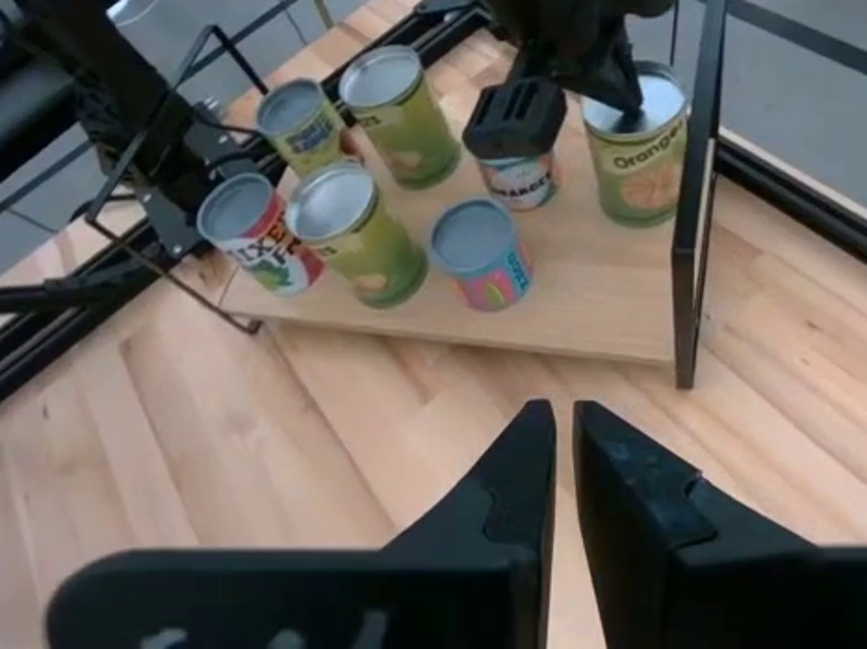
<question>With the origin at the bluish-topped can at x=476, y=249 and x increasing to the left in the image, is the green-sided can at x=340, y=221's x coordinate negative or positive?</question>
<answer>Positive</answer>
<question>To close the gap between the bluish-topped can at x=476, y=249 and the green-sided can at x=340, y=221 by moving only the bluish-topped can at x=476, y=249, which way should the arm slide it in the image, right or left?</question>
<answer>Left</answer>
